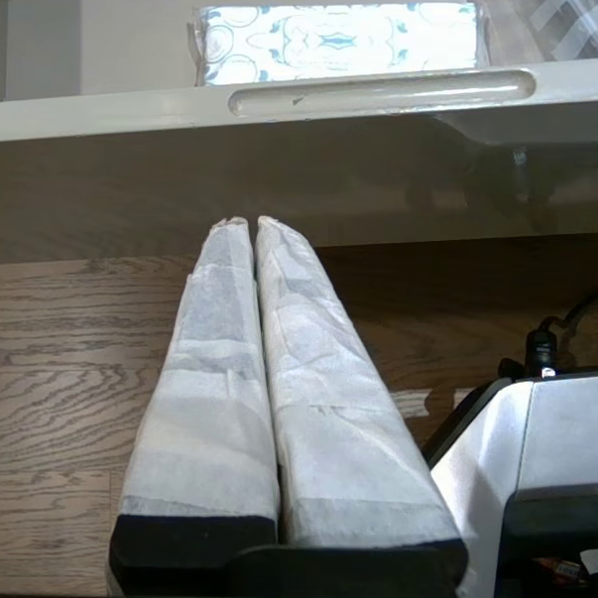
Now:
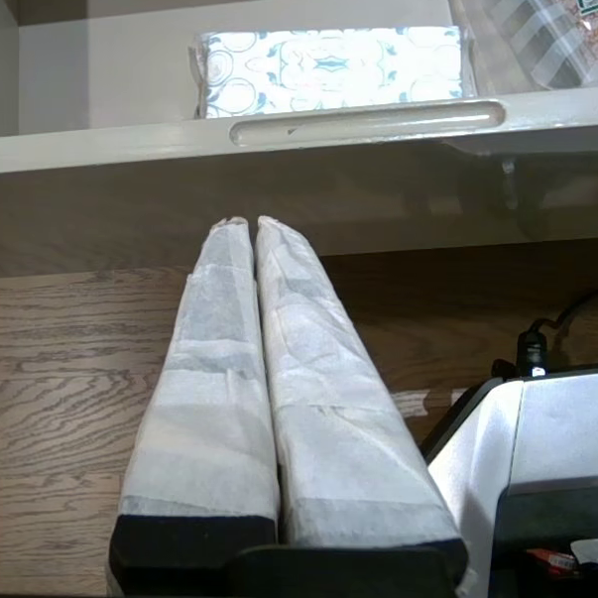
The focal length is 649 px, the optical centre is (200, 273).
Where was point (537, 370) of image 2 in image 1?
[546, 370]
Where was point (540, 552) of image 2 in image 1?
[547, 561]
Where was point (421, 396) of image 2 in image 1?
[423, 395]
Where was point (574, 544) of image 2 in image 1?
[584, 554]
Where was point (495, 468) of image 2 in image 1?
[502, 472]
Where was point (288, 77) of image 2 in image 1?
[291, 55]
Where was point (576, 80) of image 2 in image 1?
out of view
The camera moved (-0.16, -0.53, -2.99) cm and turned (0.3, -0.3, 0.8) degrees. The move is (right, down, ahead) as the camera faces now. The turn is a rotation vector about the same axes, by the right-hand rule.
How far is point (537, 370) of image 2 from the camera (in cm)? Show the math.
Match in image 1: (546, 370)
Lens distortion: small
With the camera's turn undone = (546, 370) rotated by (-0.3, 0.3, -0.8) degrees = (552, 369)
Parallax in x = 552 - 537 = 15 px
Pixels from centre = 552 - 200 = 352 px
Depth = (focal length * move right - pixels from centre * move ahead) / parallax = (649 * (-0.16) - 352 * (-2.99)) / 15 = (-103.84 - (-1052.48)) / 15 = 948.64 / 15 = 63.2 cm
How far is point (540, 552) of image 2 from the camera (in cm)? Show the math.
Match in image 1: (547, 561)
Lens distortion: small
With the camera's turn undone = (547, 561) rotated by (-0.3, 0.3, -0.8) degrees = (556, 561)
Parallax in x = 556 - 540 = 16 px
Pixels from centre = 556 - 200 = 356 px
Depth = (focal length * move right - pixels from centre * move ahead) / parallax = (649 * (-0.16) - 356 * (-2.99)) / 16 = (-103.84 - (-1064.44)) / 16 = 960.6 / 16 = 60.0 cm
